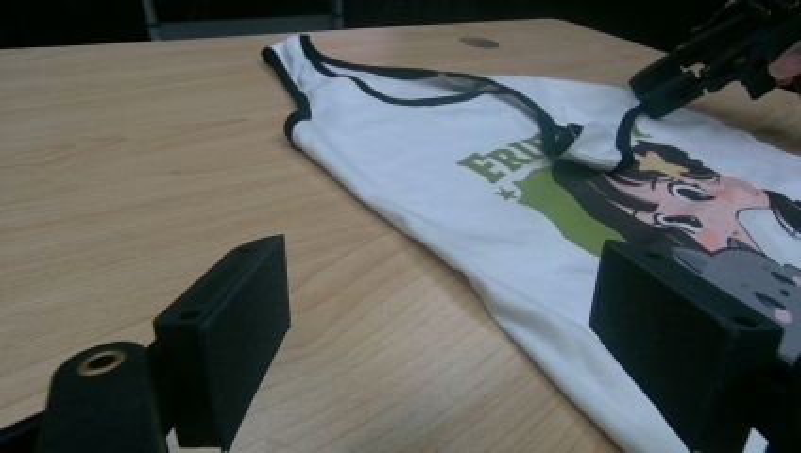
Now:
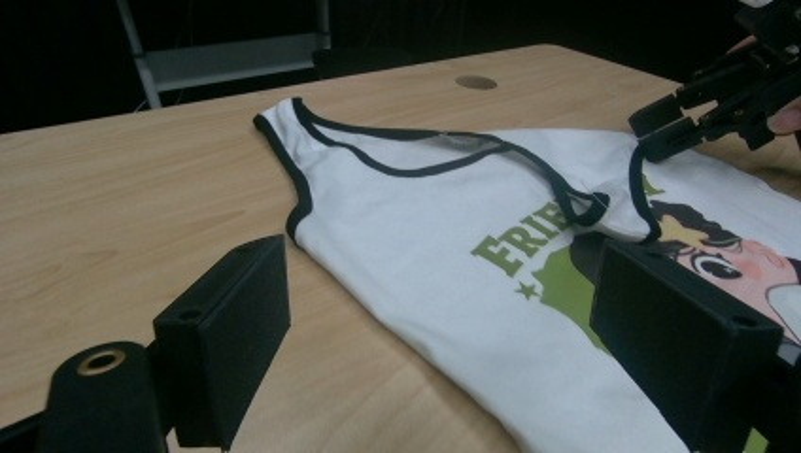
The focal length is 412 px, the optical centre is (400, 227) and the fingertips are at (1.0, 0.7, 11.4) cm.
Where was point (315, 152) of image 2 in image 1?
[318, 79]
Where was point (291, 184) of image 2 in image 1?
[293, 102]
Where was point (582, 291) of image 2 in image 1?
[560, 198]
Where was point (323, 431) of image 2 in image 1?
[307, 272]
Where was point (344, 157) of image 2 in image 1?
[346, 85]
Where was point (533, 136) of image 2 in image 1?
[529, 83]
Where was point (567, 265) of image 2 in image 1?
[547, 179]
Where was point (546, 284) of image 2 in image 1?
[525, 190]
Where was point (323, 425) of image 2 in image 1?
[307, 269]
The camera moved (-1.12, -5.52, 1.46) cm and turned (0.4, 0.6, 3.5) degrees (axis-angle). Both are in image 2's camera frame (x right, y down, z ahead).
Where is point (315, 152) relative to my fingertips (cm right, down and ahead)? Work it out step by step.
Same point in image 1: (318, 79)
Lens distortion: small
Corrected for the turn = (318, 79) rotated by (-0.4, -0.6, -3.5) degrees = (305, 87)
Disparity in y = 87 − 152 = -65 px
Pixels from centre = 87 − 227 = -140 px
Depth = (focal length × move down − pixels from centre × move ahead) / disparity = (412 × (-5.52) − (-140) × 1.46) / (-65) = (-2274.24 − (-204.4)) / (-65) = -2069.84 / (-65) = 31.8 cm
Right of the camera = (x − centre x) × depth / focal length = (315 − 400) × 31.8 / 412 = -6.6 cm
Down from the camera = (y − centre y) × depth / focal length = (152 − 227) × 31.8 / 412 = -5.8 cm
From the fingertips = (right, down, depth) − fingertips = (-6.6, -5.8, 31.8) − (1.0, 0.7, 11.4) = (-7.6, -6.5, 20.4) cm
Is that point where the fingertips would close? no
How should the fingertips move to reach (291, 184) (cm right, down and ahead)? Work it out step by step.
Same point in image 1: (293, 102)
Lens distortion: small
Corrected for the turn = (293, 102) rotated by (-0.4, -0.6, -3.5) degrees = (281, 112)
Disparity in y = 112 − 184 = -72 px
Pixels from centre = 112 − 227 = -115 px
Depth = (focal length × move down − pixels from centre × move ahead) / disparity = (412 × (-5.52) − (-115) × 1.46) / (-72) = (-2274.24 − (-167.9)) / (-72) = -2106.34 / (-72) = 29.3 cm
Right of the camera = (x − centre x) × depth / focal length = (291 − 400) × 29.3 / 412 = -7.8 cm
Down from the camera = (y − centre y) × depth / focal length = (184 − 227) × 29.3 / 412 = -3.1 cm
From the fingertips = (right, down, depth) − fingertips = (-7.8, -3.1, 29.3) − (1.0, 0.7, 11.4) = (-8.8, -3.8, 17.9) cm
Is that point where the fingertips would close? no
